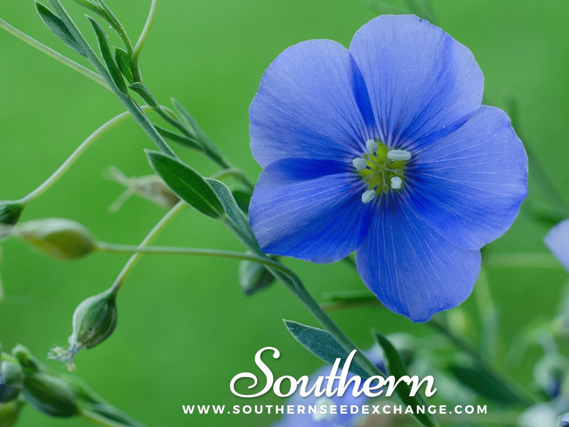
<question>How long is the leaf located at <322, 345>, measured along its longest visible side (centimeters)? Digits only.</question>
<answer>1.3</answer>
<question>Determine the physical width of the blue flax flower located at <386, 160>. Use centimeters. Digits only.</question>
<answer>3.7</answer>
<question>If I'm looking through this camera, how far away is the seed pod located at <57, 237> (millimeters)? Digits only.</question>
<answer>129</answer>
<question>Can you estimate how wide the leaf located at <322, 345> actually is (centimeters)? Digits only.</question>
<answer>0.3</answer>
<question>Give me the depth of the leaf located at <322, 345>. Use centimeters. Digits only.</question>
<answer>14.8</answer>
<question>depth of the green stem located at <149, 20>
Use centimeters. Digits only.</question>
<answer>15.2</answer>
